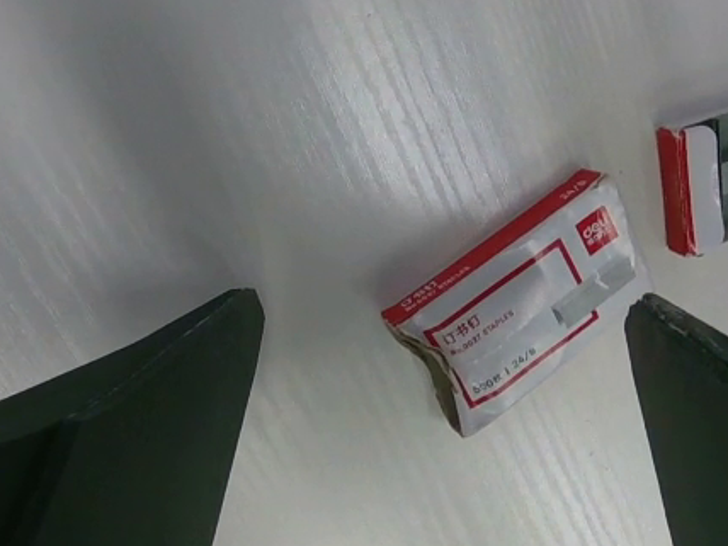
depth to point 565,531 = 20.7 cm
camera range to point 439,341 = 16.5 cm
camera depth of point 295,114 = 14.8 cm
